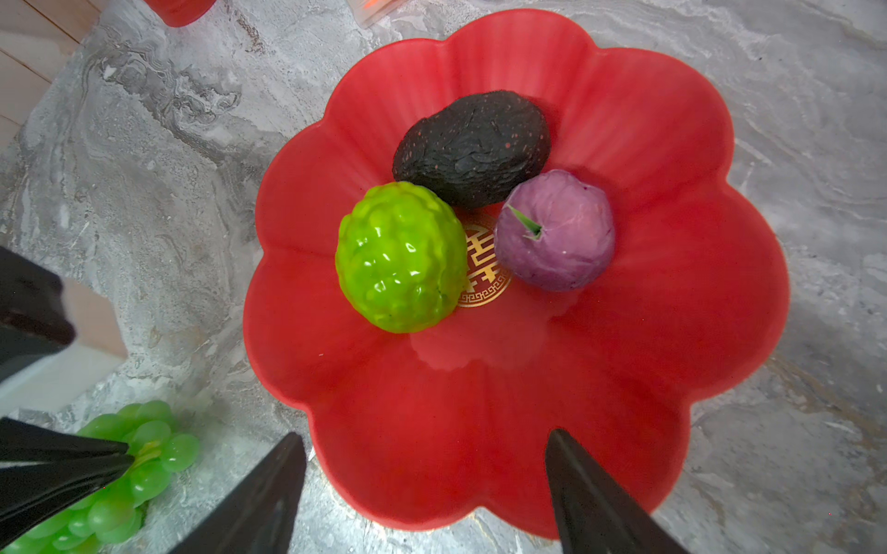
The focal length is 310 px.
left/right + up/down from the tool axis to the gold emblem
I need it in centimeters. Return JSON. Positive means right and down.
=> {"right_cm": 3.4, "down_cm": -0.1}
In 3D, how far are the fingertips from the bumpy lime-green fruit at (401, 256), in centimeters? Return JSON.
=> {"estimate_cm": 7.4}
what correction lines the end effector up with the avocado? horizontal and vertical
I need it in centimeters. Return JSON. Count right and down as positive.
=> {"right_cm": 2.3, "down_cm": -7.2}
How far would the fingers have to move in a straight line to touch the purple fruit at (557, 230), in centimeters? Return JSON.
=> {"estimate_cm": 10.2}
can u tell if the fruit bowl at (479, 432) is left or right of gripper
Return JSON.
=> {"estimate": "right"}
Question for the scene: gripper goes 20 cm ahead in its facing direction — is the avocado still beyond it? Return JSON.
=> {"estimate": false}
